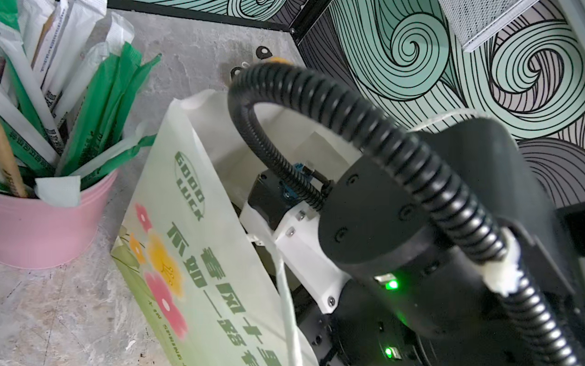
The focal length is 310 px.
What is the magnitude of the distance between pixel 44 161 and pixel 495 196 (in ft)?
0.980

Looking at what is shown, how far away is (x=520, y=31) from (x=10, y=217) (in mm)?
702

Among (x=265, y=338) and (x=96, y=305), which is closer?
(x=265, y=338)

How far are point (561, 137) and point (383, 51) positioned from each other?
1.185 ft

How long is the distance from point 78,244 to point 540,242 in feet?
1.166

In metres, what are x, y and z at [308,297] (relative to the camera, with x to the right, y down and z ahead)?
(0.010, 0.072, 0.199)

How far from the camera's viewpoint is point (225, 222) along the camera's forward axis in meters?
0.176

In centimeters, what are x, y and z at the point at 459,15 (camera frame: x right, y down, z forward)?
(26.3, -24.0, 52.2)

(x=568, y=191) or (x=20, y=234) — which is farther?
(x=568, y=191)

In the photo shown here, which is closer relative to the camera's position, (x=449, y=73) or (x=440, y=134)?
(x=440, y=134)

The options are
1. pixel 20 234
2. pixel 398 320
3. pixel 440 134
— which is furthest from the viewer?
pixel 20 234

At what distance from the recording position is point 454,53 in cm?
61.3

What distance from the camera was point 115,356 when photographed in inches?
12.00

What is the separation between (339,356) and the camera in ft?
0.614

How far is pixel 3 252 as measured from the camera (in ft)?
0.870

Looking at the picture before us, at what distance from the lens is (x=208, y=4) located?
0.640m

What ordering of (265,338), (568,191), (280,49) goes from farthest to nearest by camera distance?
(280,49) → (568,191) → (265,338)

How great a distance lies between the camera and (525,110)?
1.820 feet

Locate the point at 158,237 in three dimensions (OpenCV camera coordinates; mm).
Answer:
(-104, 41, 240)

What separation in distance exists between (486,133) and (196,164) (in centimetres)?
14.2

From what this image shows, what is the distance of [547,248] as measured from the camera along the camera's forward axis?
0.088m

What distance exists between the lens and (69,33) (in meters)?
0.215

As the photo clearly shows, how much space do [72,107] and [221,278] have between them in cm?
16.4
